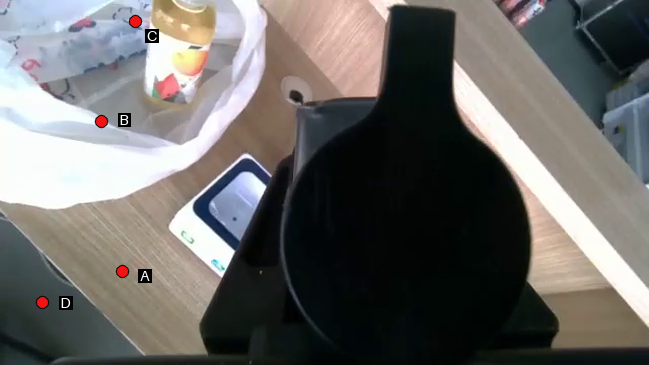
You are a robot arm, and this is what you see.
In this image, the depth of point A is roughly thirty-two centimetres.
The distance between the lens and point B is thirty-one centimetres.
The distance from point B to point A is fifteen centimetres.
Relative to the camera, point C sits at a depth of thirty-nine centimetres.
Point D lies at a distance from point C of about seventy-four centimetres.
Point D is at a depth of seventy-five centimetres.
